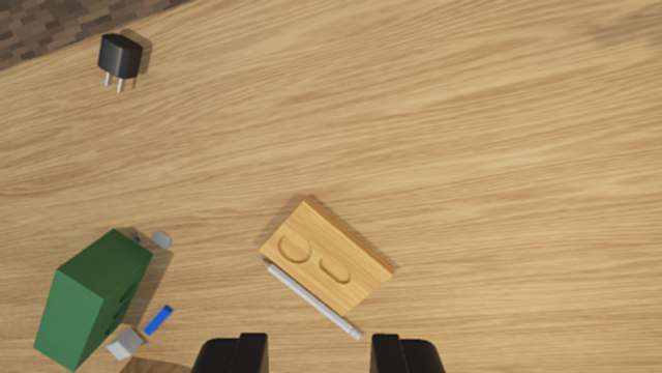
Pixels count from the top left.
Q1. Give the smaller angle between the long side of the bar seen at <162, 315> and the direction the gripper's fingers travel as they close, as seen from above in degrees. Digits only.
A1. 51

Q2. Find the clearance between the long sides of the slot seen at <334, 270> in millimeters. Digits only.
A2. 19

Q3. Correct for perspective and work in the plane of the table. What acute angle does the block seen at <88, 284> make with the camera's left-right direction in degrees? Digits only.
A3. 58

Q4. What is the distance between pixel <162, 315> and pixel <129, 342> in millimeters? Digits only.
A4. 71

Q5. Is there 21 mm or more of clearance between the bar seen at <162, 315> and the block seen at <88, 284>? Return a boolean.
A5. true

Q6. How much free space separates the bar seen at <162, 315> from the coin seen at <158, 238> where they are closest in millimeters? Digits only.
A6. 86

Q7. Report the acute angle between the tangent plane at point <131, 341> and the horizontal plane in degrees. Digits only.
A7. 90

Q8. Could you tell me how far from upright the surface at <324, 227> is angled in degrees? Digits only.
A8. 89

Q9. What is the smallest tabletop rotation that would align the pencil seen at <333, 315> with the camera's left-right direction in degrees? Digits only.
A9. 38

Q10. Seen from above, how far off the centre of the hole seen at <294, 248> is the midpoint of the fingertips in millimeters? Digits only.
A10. 172

